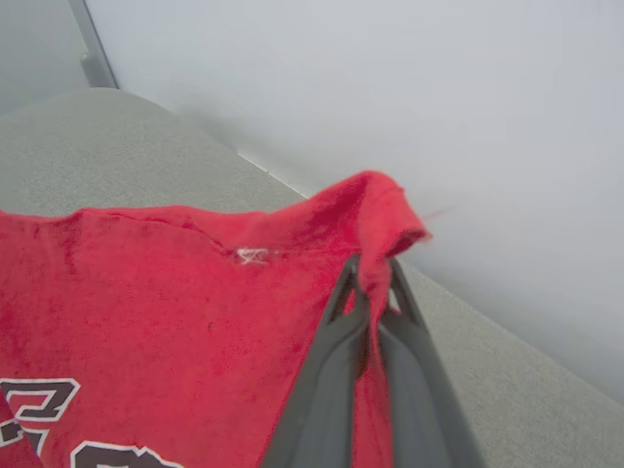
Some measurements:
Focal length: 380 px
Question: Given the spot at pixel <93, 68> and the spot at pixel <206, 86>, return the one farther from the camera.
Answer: The spot at pixel <93, 68>.

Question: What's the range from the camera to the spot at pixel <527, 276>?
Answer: 467 millimeters.

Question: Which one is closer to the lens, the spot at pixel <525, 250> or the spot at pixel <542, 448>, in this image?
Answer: The spot at pixel <542, 448>.

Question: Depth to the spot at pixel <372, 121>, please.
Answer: 508 millimeters.

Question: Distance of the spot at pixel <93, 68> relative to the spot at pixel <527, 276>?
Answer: 1070 millimeters.

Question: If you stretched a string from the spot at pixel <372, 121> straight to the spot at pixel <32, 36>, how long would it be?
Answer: 869 millimeters.

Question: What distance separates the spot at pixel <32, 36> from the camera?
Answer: 928 millimeters.

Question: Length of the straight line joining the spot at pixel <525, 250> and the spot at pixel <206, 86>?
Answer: 598 millimeters.

